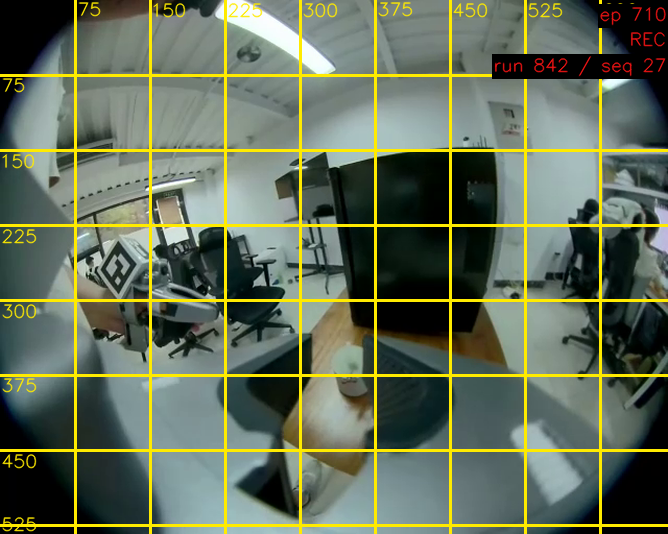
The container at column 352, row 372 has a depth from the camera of 0.27 metres.
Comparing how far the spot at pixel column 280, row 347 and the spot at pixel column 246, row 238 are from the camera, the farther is the spot at pixel column 246, row 238.
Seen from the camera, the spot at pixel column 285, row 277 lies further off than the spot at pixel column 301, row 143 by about 0.73 metres.
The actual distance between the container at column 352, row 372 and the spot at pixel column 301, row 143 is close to 2.77 metres.
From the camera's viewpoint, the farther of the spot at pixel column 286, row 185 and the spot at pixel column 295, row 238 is the spot at pixel column 295, row 238.
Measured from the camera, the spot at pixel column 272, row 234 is 3.05 metres away.
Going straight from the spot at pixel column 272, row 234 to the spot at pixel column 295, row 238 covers 0.61 metres.
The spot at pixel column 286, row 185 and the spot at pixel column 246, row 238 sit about 2.07 metres from each other.
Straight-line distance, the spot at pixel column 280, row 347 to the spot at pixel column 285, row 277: 2.86 metres.
